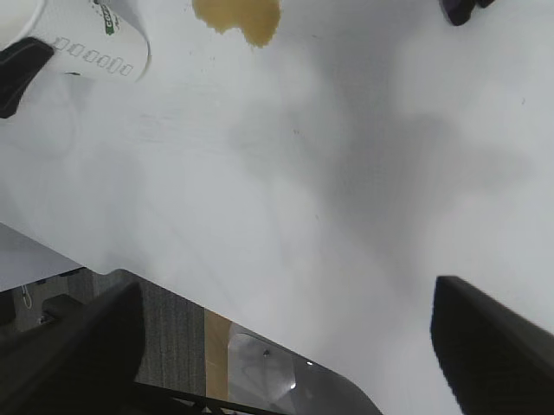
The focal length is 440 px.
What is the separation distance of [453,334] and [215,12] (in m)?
0.35

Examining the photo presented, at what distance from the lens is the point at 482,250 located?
0.908 feet

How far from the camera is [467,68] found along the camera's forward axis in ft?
0.88

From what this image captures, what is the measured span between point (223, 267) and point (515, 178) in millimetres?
253

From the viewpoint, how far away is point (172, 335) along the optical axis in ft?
5.63

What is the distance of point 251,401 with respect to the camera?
0.41 meters

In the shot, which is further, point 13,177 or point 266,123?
point 13,177

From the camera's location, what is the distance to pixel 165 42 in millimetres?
419

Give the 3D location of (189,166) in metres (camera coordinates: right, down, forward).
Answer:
(-0.087, -0.030, 0.423)

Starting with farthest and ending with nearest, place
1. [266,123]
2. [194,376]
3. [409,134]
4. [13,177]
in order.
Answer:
[194,376] > [13,177] > [266,123] > [409,134]

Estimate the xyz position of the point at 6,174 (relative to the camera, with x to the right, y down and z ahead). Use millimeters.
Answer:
(-397, -34, 650)

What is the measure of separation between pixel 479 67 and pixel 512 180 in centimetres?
6.9

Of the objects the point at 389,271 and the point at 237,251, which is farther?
the point at 237,251

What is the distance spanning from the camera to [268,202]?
37.1 centimetres

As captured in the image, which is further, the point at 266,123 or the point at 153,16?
the point at 153,16

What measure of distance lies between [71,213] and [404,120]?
0.44 m

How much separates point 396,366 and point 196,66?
0.978 feet

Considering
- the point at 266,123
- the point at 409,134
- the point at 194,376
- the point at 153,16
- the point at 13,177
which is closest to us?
the point at 409,134

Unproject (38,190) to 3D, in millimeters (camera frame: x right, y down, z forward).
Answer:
(-323, -10, 600)

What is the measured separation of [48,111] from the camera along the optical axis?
22.15 inches

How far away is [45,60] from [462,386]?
0.36 m

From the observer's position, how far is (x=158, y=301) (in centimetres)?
173.6

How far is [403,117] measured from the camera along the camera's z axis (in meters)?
0.29
